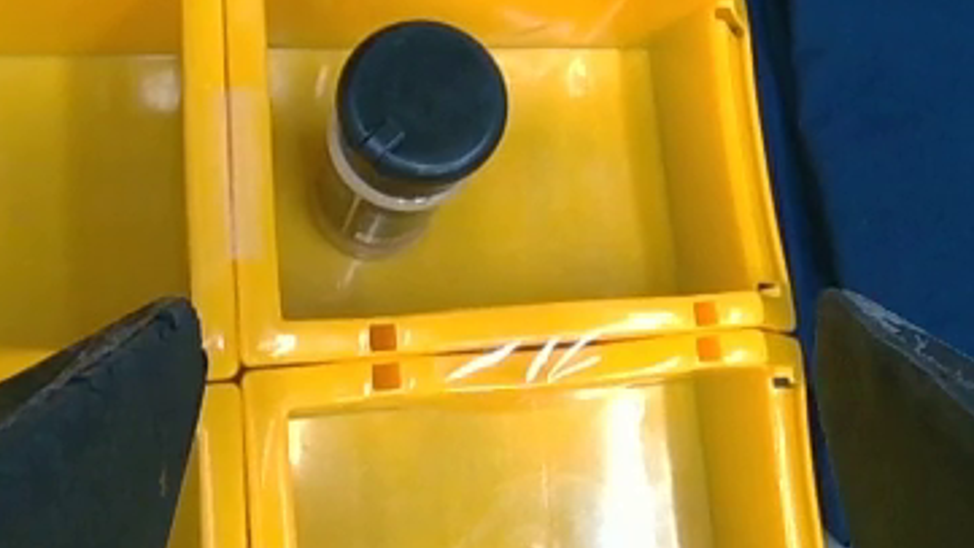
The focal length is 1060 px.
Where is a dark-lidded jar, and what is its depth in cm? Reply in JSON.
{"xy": [419, 101], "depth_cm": 24.8}
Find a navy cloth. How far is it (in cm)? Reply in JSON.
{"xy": [959, 49], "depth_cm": 38.6}
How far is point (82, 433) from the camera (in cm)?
11.0
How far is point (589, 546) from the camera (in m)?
0.34
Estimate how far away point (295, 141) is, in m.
0.35
